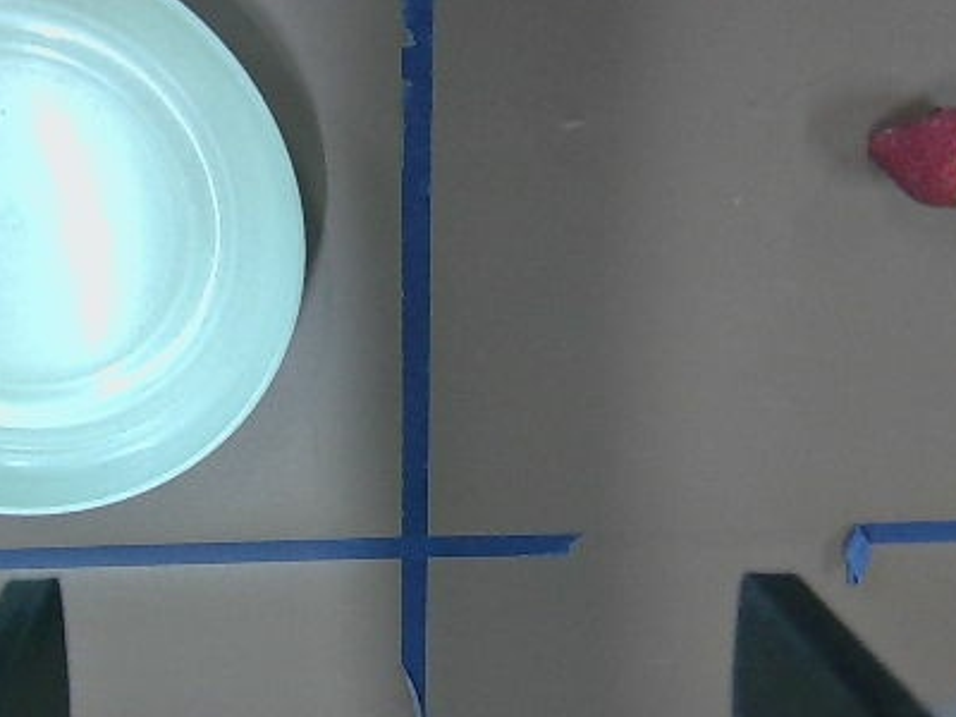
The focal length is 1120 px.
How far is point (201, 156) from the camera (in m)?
0.357
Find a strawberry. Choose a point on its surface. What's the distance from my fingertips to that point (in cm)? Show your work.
Where the fingertips would meet: at (397, 602), depth ≈ 15.9 cm
Strawberry: at (938, 156), depth ≈ 34.0 cm
Forward = object depth - fingertip depth = 34.0 - 15.9 = 18.1 cm
Right of the fingertips ≈ 17.8 cm
Down from the fingertips ≈ -9.2 cm
Distance = sqrt(forward^2 + right^2 + down^2) = sqrt(18.1^2 + 17.8^2 + (-9.2)^2) = 27.0 cm
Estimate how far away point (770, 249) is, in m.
0.380
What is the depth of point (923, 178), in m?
0.345
